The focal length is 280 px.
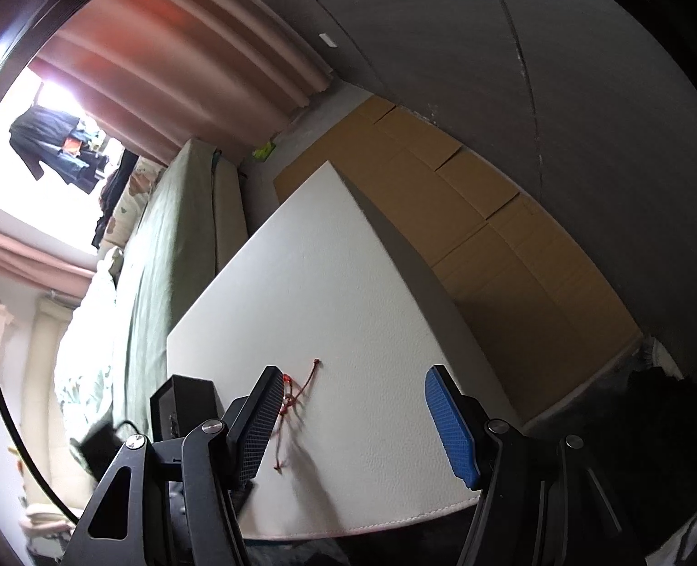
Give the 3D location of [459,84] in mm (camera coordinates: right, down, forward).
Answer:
(247, -453, 483)

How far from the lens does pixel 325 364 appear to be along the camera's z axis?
226mm

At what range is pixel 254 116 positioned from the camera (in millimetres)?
1297

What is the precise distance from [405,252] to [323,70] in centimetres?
154.8

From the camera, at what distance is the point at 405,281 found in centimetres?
21.0

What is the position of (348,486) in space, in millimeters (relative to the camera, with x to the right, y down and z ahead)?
(0, 153, 172)

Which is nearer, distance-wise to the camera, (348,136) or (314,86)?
(348,136)

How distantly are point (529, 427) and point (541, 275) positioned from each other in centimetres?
32.7

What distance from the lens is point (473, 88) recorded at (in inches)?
17.79

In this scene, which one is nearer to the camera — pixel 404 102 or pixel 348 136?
pixel 404 102

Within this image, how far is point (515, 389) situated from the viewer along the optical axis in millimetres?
470

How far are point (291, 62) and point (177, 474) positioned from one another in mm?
1653

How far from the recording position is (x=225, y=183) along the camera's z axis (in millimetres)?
1214

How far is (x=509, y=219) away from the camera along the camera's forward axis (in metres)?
0.597

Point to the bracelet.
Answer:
(293, 397)

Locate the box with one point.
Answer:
[183,406]

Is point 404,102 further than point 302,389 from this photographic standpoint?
Yes

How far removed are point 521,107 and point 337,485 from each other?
60.2cm

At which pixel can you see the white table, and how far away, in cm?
(330,283), 25.2 cm

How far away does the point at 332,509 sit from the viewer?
170 mm
